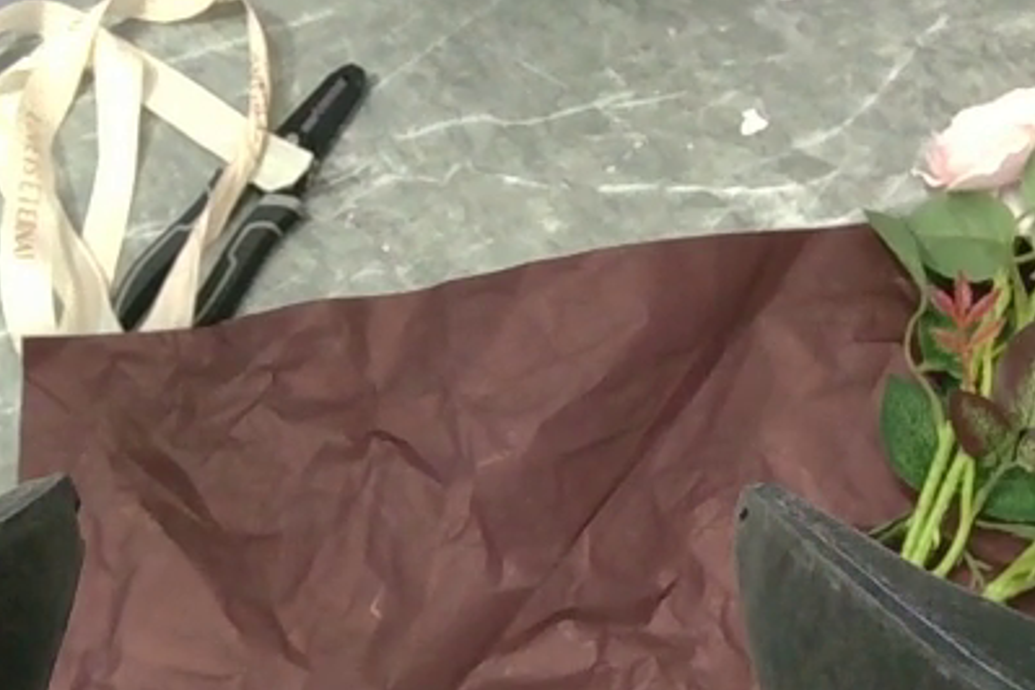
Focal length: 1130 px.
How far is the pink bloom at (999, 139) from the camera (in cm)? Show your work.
Physical span: about 2.9 cm
Edges: (957, 114), (1028, 157)
Span in the image = sqrt((1028 - 957)^2 + (157 - 114)^2) = 83 px
Depth = focal length * physical span / span in the image = 1130 * 2.9 / 83 = 39.5 cm
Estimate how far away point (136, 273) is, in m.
0.535
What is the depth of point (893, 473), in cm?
40.1
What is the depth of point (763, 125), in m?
0.474
